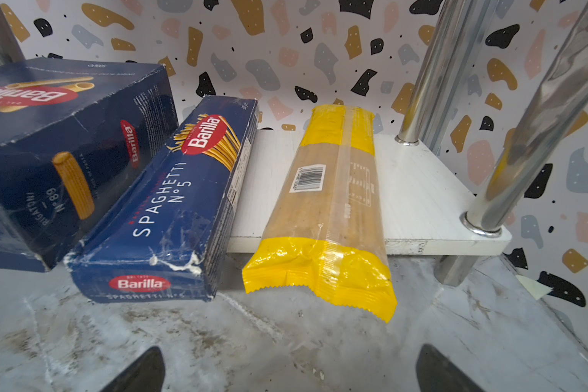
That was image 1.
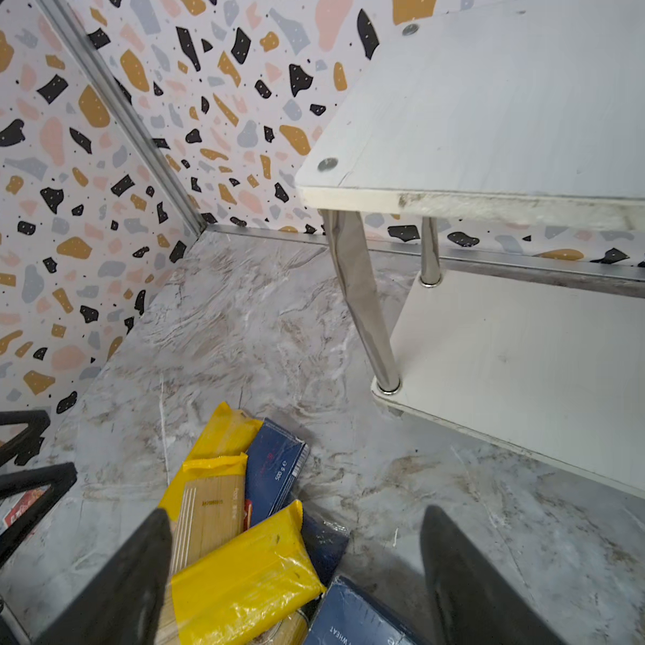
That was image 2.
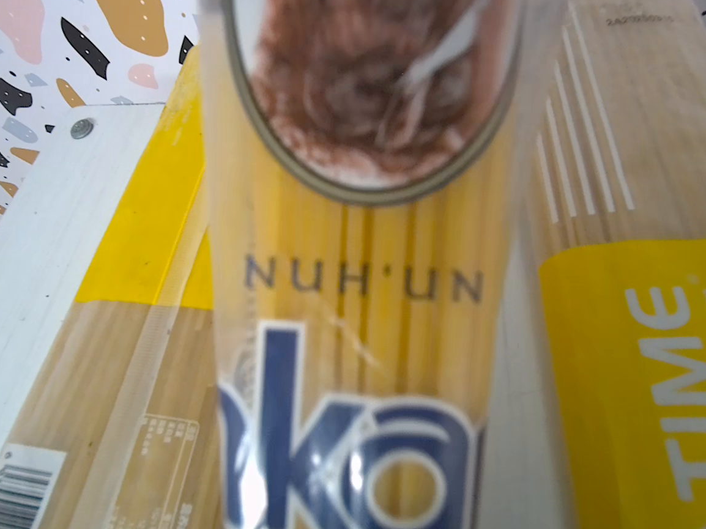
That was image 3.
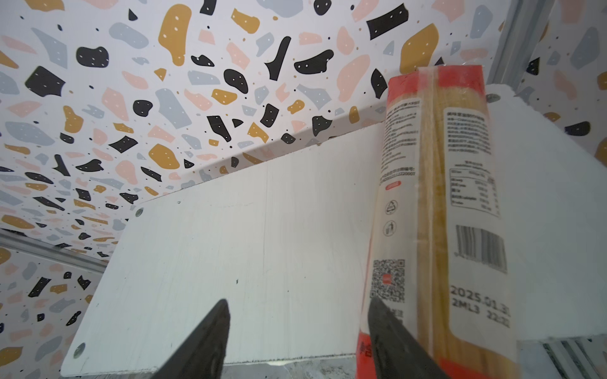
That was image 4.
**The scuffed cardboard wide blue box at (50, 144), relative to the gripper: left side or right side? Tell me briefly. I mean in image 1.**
Left, that's it.

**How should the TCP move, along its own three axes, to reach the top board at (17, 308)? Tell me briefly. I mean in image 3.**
Looks like 148 millimetres left, 2 millimetres up and 94 millimetres forward.

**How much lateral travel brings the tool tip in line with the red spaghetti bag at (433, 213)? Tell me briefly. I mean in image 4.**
Around 86 millimetres right.

